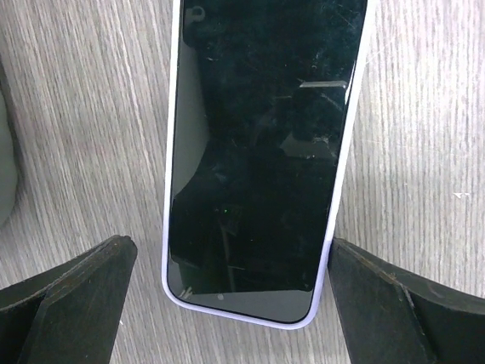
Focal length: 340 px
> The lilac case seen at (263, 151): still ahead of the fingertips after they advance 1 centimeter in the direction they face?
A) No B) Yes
B) Yes
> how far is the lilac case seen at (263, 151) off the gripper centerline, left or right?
1.4 centimeters right
